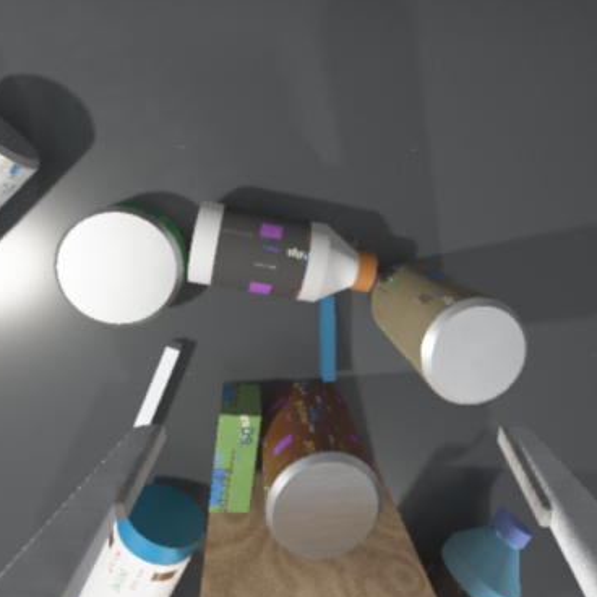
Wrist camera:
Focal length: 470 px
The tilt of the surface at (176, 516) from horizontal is 90°.
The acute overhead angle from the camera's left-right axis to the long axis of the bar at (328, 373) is 89°.
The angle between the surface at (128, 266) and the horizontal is 0°.
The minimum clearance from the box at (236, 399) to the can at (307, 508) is 4 millimetres.
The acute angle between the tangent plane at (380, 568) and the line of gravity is 0°.
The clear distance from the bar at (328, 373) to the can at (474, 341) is 33 millimetres.
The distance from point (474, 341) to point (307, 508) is 144 millimetres.
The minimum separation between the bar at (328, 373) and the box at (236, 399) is 51 millimetres.
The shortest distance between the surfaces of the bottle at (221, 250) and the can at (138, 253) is 5 millimetres.
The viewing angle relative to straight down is 16°.
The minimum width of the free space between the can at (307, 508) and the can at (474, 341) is 64 millimetres.
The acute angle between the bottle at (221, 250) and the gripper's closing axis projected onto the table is 12°.
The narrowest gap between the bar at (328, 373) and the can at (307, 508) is 7 millimetres.
